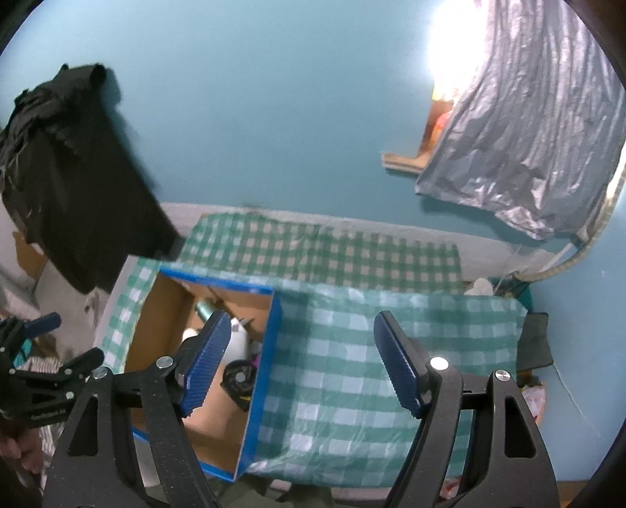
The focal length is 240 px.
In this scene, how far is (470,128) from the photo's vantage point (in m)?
0.45

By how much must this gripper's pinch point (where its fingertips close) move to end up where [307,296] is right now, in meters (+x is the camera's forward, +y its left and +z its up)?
(0.340, -0.007, -0.051)

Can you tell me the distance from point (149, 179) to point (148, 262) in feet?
2.06

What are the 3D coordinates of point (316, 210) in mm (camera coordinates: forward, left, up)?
(933, -52, 166)

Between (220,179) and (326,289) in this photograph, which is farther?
(220,179)

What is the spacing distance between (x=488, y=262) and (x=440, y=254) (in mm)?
373

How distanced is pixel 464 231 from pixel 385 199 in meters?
0.39

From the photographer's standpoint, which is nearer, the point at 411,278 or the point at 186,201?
the point at 411,278

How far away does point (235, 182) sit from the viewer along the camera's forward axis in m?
0.88

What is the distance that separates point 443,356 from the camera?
378 millimetres

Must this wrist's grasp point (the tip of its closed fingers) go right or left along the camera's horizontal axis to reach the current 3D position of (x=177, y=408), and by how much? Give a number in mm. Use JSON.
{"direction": "left", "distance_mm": 43}

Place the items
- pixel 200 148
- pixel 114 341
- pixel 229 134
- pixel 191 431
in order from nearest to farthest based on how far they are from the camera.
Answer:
pixel 191 431 → pixel 114 341 → pixel 229 134 → pixel 200 148

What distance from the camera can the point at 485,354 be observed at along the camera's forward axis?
14.22 inches

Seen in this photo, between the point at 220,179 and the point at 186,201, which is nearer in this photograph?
the point at 220,179

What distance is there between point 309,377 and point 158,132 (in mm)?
916

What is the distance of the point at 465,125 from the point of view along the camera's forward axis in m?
0.44

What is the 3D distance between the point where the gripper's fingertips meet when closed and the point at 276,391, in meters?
0.32

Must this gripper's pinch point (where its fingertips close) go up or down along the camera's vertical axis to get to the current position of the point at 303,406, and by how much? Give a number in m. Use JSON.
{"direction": "down", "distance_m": 0.229}

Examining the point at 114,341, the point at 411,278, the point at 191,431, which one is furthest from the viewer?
the point at 411,278

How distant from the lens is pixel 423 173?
585 mm

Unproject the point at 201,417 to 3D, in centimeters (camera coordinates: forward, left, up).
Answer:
(33.9, 18.8, -30.5)

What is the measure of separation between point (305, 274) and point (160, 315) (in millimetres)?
550

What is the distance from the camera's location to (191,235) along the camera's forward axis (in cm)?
99.1

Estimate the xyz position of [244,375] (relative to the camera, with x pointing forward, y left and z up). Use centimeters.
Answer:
(31.7, 8.7, -18.3)

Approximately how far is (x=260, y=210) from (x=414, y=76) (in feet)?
2.53

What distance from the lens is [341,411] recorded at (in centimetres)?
34.6

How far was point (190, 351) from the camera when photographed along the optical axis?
8.2 centimetres
